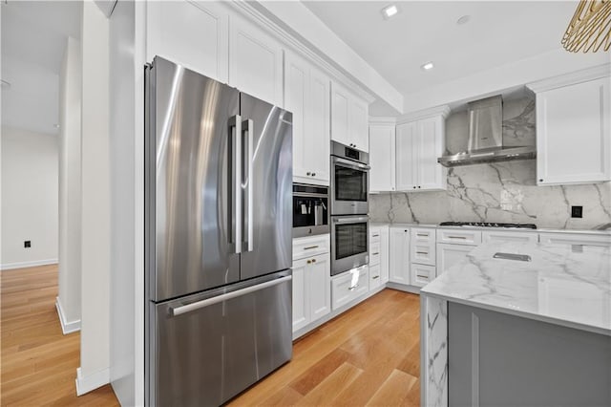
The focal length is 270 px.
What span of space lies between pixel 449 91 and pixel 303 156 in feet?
8.22

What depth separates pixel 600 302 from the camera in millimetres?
805

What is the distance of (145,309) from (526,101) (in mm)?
4481

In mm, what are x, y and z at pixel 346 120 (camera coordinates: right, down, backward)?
(448, -912, -2965)

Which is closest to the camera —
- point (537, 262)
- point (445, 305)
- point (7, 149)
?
point (445, 305)

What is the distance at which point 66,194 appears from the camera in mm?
2611

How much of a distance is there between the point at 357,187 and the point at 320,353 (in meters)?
1.78

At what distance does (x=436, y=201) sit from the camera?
158 inches

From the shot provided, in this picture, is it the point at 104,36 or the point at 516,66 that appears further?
the point at 516,66

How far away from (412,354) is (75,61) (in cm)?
401

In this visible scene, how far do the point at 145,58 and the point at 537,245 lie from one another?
263 centimetres

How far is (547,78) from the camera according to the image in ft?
9.52

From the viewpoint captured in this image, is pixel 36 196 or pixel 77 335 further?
pixel 36 196

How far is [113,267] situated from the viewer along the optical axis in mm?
1728

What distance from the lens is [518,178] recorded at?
3.36m

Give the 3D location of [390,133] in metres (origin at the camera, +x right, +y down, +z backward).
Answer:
(1.29, -1.06, -4.07)

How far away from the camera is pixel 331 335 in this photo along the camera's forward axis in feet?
8.02

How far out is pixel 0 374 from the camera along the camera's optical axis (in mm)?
1903

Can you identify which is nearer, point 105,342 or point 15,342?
point 105,342

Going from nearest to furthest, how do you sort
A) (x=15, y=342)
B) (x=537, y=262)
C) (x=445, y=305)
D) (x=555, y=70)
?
(x=445, y=305), (x=537, y=262), (x=15, y=342), (x=555, y=70)

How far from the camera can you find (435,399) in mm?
1002

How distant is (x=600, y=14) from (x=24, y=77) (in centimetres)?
518

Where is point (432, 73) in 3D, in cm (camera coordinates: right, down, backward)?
(159, -162, -334)
